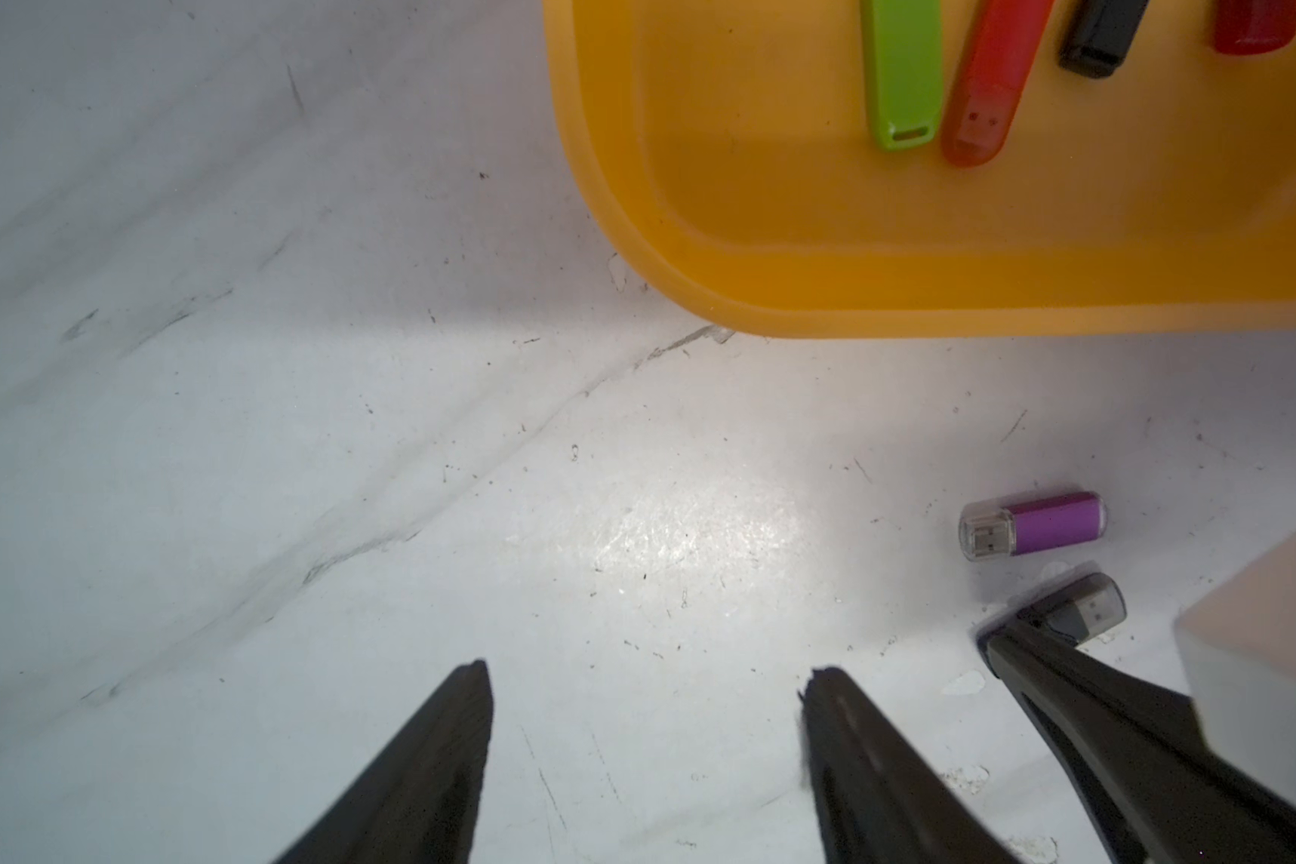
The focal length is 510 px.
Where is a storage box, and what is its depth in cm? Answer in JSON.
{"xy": [725, 196], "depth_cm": 16.0}
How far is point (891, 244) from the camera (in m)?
0.163
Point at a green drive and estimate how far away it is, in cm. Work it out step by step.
Pixel: (903, 56)
Edges: (863, 57), (942, 53)
Span in the image = √((942 - 863)² + (57 - 53)²) = 79 px
True span ≈ 2.1 cm
Distance = focal length × true span / span in the image = 510 × 2.1 / 79 = 13.6 cm
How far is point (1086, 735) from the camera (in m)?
0.145
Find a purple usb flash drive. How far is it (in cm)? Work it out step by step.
Pixel: (1048, 524)
Edges: (960, 540), (1106, 512)
Span in the image = √((1106 - 960)² + (540 - 512)²) = 149 px
True span ≈ 5.2 cm
Distance = focal length × true span / span in the image = 510 × 5.2 / 149 = 17.8 cm
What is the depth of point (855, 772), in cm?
7.8
